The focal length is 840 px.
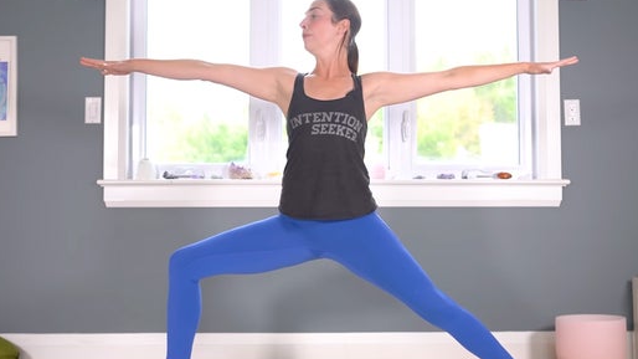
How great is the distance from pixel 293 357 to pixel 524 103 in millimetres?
1672

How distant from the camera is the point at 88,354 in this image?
12.8ft

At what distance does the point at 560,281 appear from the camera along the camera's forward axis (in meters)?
3.95

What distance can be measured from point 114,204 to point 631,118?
8.20ft

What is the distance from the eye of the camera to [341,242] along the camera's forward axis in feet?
8.93

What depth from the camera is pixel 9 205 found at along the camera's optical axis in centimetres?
397

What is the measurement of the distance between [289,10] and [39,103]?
1.28m

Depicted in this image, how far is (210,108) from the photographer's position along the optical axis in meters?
4.15

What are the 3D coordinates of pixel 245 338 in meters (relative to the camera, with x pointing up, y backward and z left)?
(-0.74, -3.90, 0.34)

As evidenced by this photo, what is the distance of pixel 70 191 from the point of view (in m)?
3.97

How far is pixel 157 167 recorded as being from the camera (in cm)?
412

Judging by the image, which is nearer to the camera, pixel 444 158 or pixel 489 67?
pixel 489 67

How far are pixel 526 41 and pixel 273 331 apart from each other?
1876mm

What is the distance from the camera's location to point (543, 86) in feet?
13.1

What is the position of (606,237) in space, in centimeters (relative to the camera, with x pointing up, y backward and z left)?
(-28, -397, -138)

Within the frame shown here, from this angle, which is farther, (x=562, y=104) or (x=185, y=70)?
(x=562, y=104)

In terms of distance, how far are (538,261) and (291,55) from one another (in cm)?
156

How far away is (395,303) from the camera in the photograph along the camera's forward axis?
392 centimetres

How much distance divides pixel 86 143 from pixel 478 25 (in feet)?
6.56

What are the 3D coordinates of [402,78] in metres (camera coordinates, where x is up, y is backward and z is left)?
(0.36, -2.95, -0.30)

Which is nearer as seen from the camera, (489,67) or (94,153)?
(489,67)
